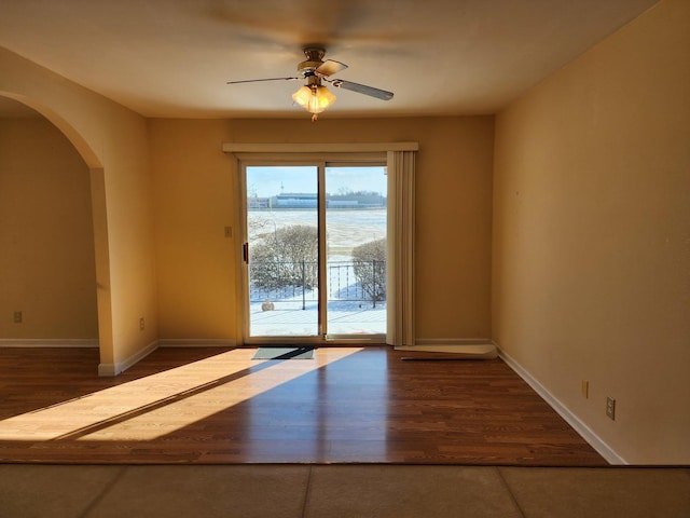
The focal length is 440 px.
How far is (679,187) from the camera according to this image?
1959mm

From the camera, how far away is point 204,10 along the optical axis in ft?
7.03

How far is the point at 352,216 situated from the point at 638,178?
9.71 feet

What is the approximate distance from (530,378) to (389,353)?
141 centimetres

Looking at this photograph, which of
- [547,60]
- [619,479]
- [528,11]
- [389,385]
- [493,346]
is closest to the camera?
[619,479]

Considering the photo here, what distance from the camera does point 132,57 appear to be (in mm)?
2816

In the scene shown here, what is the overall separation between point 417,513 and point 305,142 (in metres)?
4.13

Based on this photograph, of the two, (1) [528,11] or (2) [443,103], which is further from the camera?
(2) [443,103]

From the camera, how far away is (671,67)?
2012 millimetres

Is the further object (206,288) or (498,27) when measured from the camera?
(206,288)

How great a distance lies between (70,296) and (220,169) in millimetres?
2125

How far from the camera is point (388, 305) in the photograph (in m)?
4.79

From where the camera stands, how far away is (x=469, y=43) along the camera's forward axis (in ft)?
8.57

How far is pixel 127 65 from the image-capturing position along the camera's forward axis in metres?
2.97

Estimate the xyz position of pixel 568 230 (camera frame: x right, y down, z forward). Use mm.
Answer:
(1551, -198, 3021)

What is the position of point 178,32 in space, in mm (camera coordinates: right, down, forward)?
(-925, -1254, 2420)

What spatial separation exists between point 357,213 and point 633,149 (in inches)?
114

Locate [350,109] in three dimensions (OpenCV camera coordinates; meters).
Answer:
(0.06, -1.46, 4.27)

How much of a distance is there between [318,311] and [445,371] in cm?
159

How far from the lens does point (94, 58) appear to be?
9.36ft

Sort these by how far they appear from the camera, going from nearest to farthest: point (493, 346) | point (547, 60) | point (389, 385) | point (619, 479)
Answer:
point (619, 479) < point (547, 60) < point (389, 385) < point (493, 346)

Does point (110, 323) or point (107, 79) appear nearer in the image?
point (107, 79)

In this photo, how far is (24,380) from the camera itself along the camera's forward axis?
3.78 metres
